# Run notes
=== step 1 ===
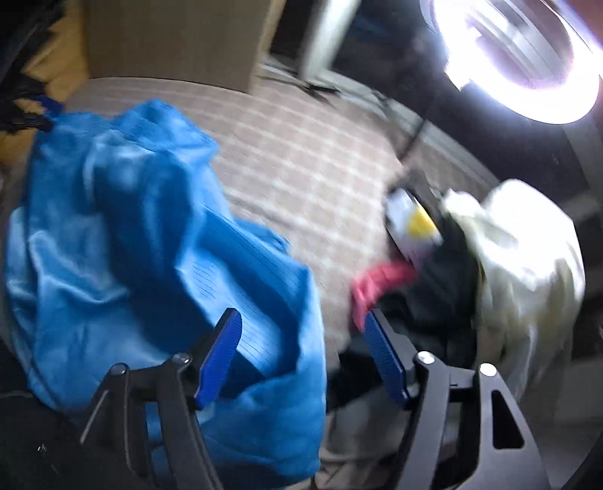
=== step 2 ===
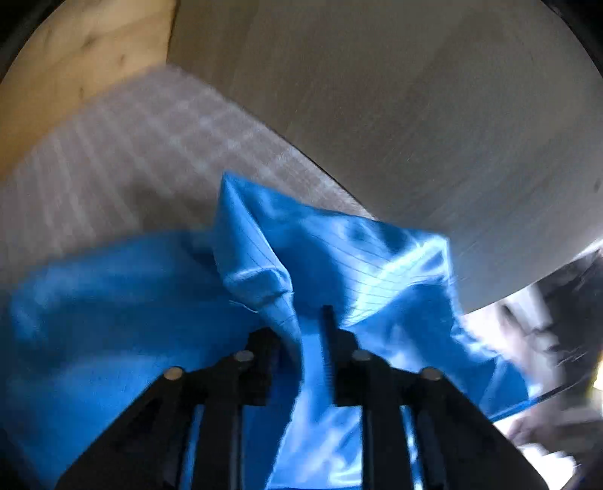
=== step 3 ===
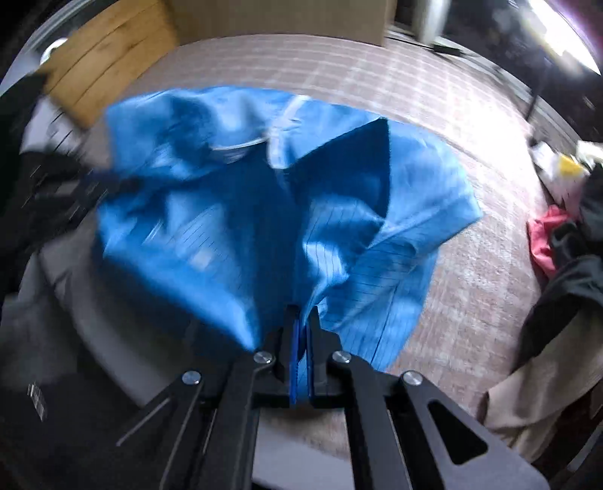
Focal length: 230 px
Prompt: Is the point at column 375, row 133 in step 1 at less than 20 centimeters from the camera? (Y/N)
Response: N

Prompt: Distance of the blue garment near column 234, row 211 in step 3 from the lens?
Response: 16.8 centimeters

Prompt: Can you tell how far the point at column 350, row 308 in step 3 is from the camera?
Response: 12.9 centimeters

